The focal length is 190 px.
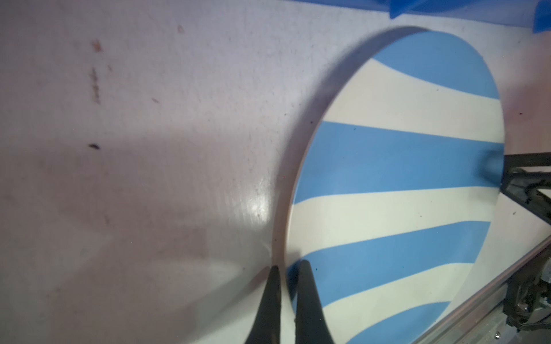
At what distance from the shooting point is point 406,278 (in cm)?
13.8

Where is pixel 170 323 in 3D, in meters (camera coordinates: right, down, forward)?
(-0.047, 0.064, 0.084)

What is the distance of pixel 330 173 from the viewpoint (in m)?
0.094

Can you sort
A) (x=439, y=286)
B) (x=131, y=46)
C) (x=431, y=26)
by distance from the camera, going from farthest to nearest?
1. (x=439, y=286)
2. (x=431, y=26)
3. (x=131, y=46)

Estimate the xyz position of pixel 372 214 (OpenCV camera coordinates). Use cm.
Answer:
(5.5, 2.4, 11.1)

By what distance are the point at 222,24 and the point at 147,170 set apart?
0.187 ft

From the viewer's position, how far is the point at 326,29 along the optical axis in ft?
0.280

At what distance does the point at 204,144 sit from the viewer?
2.99 inches

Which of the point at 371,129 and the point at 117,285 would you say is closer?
the point at 117,285

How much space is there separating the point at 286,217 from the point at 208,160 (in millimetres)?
46

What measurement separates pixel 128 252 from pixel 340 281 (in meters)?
0.106

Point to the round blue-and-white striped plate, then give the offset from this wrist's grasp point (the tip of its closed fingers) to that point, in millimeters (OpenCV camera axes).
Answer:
(396, 166), offset (69, -52, 16)

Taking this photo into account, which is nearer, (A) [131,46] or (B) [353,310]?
(A) [131,46]

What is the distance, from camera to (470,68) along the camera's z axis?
0.383 feet

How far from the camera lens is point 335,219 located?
10.2cm

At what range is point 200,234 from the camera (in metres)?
0.083

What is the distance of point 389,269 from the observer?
0.418ft

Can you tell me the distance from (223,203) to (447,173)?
148mm
